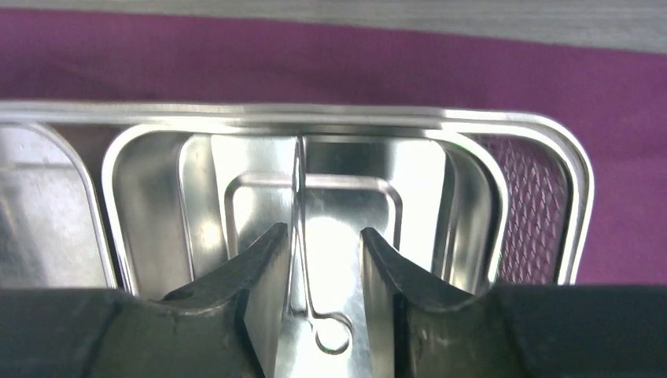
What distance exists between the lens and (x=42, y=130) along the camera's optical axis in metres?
0.13

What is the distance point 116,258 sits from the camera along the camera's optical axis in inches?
5.66

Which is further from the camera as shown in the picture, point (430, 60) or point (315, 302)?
point (315, 302)

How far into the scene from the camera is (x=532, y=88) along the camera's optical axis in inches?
6.12

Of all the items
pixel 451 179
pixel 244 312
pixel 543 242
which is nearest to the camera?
pixel 244 312

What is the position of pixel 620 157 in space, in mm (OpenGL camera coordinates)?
(138, 17, -159)

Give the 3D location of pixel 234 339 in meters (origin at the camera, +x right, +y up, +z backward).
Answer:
(-0.019, -0.029, -0.067)

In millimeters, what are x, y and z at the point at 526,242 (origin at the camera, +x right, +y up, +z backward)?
(72, -18, -123)

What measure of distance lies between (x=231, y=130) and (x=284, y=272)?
61 millimetres

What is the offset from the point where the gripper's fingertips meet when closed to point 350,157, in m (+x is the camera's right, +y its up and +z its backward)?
(0.013, 0.035, -0.019)

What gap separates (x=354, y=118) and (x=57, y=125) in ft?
0.37

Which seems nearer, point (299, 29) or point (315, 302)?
point (299, 29)

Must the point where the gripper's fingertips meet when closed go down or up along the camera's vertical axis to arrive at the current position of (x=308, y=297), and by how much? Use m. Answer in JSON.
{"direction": "down", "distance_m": 0.042}

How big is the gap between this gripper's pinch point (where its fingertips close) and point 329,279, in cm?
5.2

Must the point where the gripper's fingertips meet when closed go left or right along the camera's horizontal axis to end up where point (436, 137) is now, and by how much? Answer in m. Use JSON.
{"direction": "right", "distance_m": 0.037}

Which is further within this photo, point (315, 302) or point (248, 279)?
point (315, 302)

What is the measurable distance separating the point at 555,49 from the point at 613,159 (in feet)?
0.20

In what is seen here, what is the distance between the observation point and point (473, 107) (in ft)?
0.53

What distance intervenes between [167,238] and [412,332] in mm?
145

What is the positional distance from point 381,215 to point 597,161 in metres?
0.11

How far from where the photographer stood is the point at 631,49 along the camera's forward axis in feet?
0.48

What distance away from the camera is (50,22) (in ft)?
0.57

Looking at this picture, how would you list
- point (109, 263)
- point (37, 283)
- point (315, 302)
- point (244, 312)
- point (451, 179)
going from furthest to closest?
point (37, 283) > point (315, 302) > point (451, 179) > point (109, 263) > point (244, 312)

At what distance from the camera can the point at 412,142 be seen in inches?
6.40

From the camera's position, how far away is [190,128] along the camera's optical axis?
11.4cm

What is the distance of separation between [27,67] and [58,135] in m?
0.09

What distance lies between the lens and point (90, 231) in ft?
0.68
